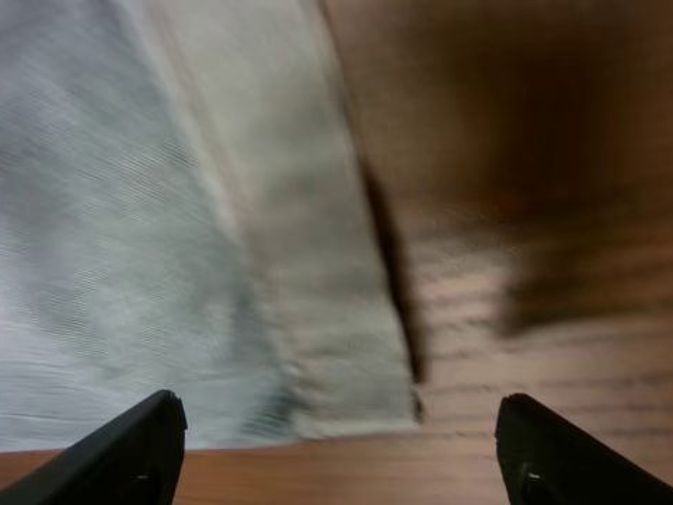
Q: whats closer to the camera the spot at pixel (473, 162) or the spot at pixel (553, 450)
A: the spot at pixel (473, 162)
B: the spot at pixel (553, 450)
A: B
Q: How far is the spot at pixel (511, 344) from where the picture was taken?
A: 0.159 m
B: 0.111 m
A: B
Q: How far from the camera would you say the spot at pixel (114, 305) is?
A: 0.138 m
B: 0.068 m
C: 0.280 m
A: A
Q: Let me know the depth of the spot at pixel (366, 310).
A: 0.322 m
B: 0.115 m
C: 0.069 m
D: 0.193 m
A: B
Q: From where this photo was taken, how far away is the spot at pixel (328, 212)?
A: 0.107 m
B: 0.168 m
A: A
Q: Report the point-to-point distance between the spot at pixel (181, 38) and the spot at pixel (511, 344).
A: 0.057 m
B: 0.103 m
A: B
